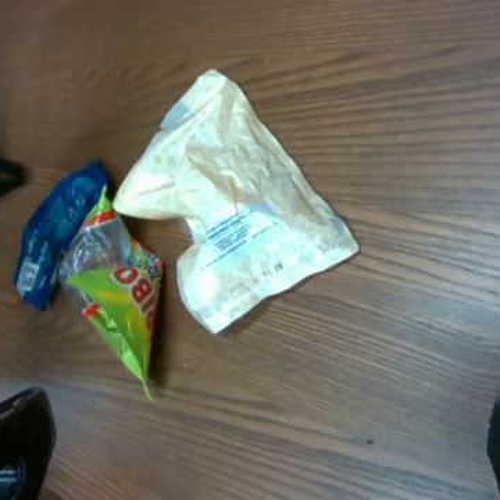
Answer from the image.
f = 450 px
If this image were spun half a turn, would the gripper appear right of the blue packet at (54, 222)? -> no
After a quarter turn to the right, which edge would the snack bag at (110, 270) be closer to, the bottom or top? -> top
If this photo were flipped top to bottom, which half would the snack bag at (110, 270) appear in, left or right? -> left
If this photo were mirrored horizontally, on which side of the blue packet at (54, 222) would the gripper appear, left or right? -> left
